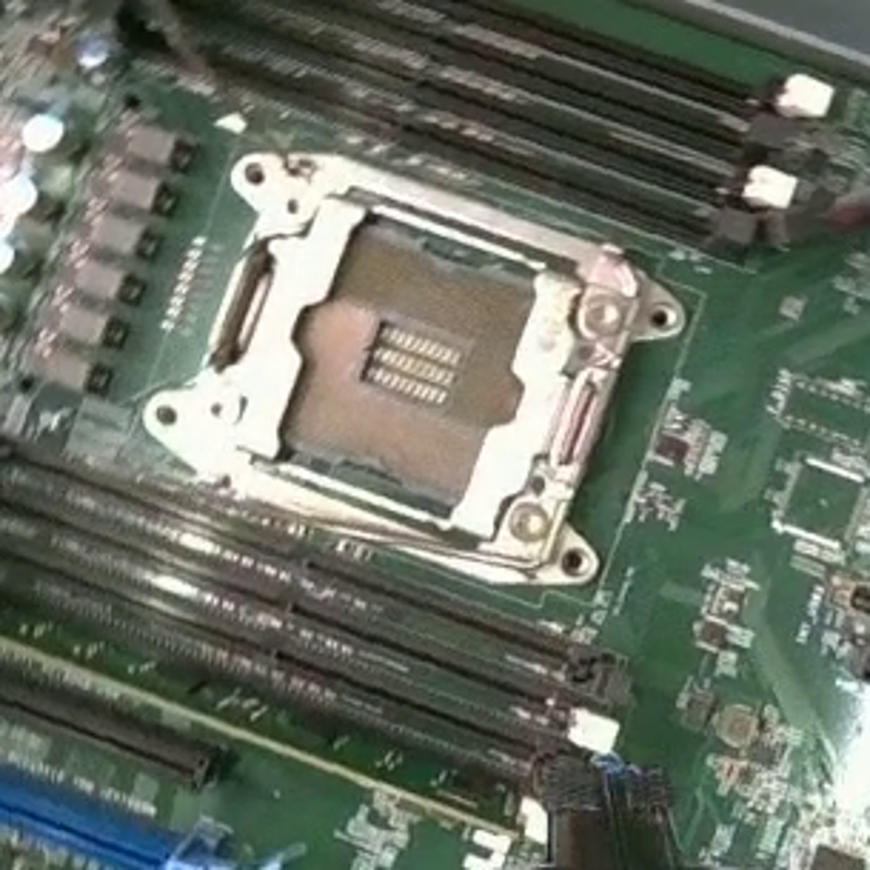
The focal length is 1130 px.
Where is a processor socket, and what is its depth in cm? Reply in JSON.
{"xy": [420, 346], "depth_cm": 24.2}
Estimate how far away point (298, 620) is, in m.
0.239
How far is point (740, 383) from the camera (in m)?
0.243
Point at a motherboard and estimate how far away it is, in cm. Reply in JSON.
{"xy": [280, 375], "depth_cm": 23.9}
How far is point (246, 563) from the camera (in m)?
0.242
